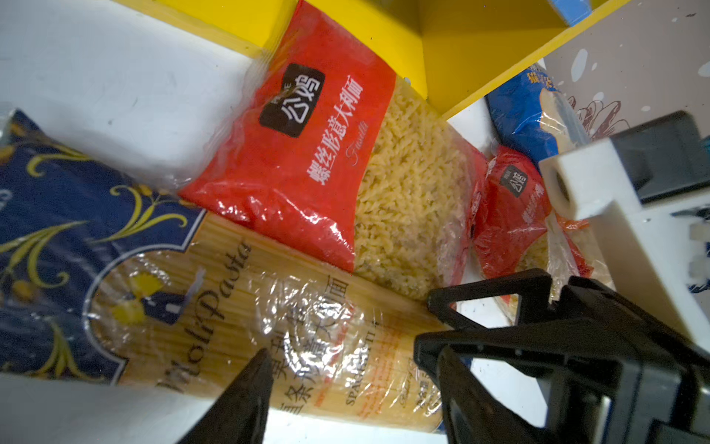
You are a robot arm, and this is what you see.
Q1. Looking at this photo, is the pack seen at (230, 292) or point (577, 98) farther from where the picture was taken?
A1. The more distant is point (577, 98).

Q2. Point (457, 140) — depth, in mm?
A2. Roughly 225mm from the viewpoint.

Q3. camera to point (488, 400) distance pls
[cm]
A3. 6.8cm or so.

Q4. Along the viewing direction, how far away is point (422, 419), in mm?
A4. 173mm, roughly.

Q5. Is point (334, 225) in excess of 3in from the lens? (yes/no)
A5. yes

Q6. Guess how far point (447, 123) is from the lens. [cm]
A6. I'd estimate 22.1cm.

